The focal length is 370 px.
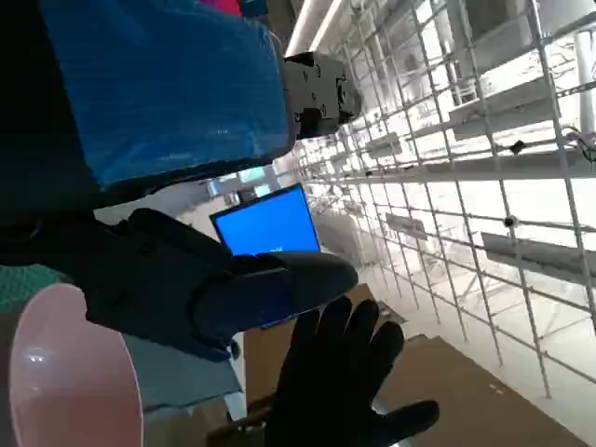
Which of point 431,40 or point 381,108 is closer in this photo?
point 431,40

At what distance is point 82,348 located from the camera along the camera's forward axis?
33.5cm

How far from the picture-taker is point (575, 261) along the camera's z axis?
273.9 centimetres

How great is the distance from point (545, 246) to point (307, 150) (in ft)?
12.828

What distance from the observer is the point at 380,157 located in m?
4.898

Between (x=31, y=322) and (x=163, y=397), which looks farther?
(x=163, y=397)

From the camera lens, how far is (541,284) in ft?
10.360

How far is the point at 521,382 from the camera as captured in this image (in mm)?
3274

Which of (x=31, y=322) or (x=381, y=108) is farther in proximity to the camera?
(x=381, y=108)

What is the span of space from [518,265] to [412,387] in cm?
148.9

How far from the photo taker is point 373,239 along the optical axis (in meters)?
5.810

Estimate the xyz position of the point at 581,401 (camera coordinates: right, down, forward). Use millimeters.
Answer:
(2181, 1349, 2776)

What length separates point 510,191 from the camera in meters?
3.110

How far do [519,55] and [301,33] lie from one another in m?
3.140

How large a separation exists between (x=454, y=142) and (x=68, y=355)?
369.6 centimetres

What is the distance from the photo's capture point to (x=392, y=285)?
557.9cm

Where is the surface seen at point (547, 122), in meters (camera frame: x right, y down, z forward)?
(1.753, -0.725, 2.533)
